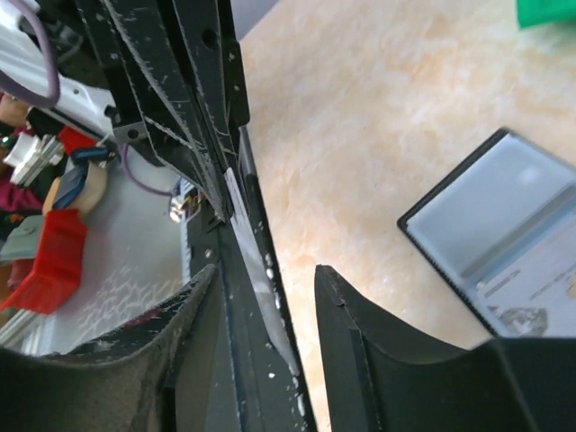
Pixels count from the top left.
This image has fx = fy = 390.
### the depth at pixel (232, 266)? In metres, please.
0.417

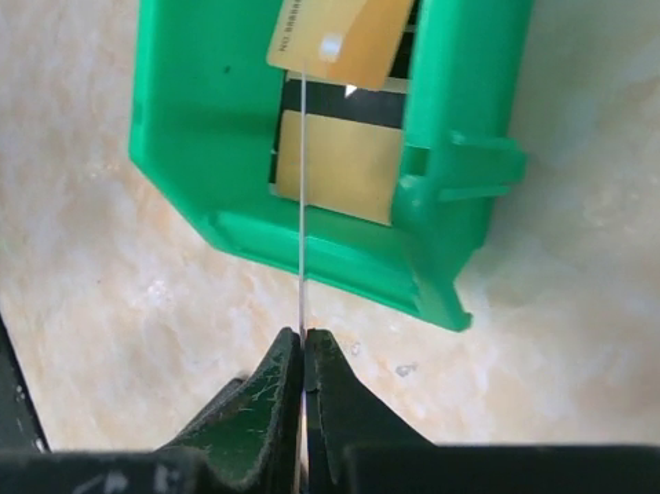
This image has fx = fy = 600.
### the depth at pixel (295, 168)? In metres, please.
0.250

